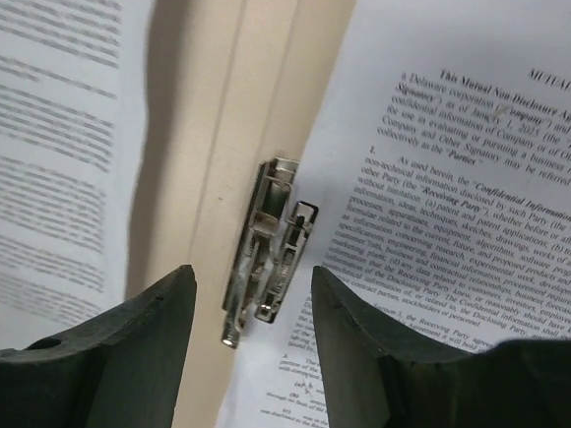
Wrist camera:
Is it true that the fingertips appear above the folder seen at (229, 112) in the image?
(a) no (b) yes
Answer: (a) no
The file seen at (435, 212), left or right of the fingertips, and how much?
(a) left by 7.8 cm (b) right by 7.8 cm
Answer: (b) right by 7.8 cm
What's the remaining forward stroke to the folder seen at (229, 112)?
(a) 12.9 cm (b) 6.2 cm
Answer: (b) 6.2 cm
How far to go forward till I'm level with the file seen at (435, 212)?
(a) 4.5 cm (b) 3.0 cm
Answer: (b) 3.0 cm
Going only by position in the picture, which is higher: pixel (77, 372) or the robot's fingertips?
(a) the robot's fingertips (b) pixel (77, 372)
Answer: (a) the robot's fingertips
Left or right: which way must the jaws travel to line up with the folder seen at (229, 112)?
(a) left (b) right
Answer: (a) left
